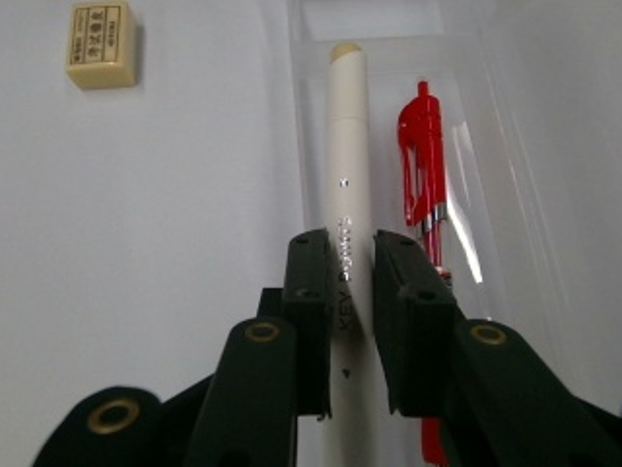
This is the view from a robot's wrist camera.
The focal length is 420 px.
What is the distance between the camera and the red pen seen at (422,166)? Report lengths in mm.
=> approx. 150 mm
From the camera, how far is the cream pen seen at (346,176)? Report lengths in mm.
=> approx. 97 mm
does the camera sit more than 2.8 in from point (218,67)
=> yep
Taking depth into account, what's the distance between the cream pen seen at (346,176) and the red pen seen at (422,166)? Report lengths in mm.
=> approx. 63 mm
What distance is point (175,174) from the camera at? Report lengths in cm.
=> approx. 15.9 cm
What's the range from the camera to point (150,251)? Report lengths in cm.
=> approx. 15.0 cm
